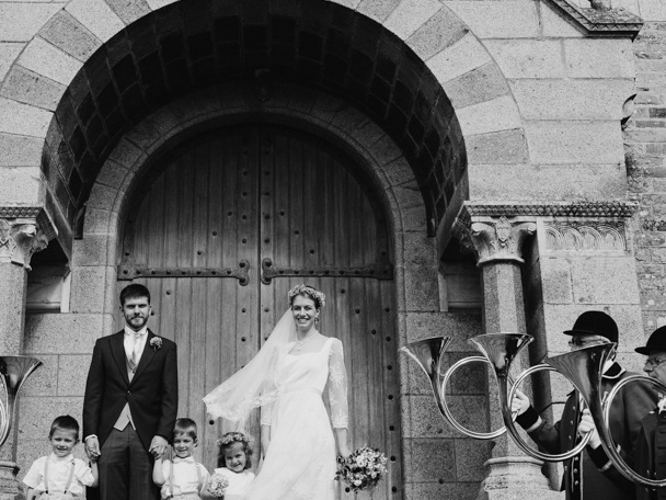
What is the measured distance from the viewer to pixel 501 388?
5134 millimetres

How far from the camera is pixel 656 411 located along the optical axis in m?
4.97

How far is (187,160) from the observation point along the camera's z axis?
31.6 feet

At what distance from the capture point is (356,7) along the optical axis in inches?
322

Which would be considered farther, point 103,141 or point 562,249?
point 103,141

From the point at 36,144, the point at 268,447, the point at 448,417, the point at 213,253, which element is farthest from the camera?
the point at 213,253

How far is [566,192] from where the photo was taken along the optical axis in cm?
770

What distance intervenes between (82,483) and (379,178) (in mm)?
3830

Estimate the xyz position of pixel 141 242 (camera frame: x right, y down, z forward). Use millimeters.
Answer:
(-1629, -61, 9332)

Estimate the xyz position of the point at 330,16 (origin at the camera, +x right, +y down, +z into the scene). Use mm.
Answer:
(-23, -1773, 8437)

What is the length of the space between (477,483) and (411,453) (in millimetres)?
542

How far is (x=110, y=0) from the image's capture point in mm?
8064

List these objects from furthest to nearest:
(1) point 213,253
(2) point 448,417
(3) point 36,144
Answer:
(1) point 213,253
(3) point 36,144
(2) point 448,417

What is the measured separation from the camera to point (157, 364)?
22.1 ft

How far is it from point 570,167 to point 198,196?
10.8 feet

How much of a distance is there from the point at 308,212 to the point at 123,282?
170 cm

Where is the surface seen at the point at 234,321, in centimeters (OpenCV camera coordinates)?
(-82, 60, 915)

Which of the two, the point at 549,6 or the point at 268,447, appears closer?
the point at 268,447

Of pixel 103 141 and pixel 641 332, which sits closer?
pixel 641 332

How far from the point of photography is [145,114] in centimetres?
935

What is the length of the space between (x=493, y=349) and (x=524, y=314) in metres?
2.50

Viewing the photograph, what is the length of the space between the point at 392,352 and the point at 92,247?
261cm

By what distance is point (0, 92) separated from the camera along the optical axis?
7.76 meters
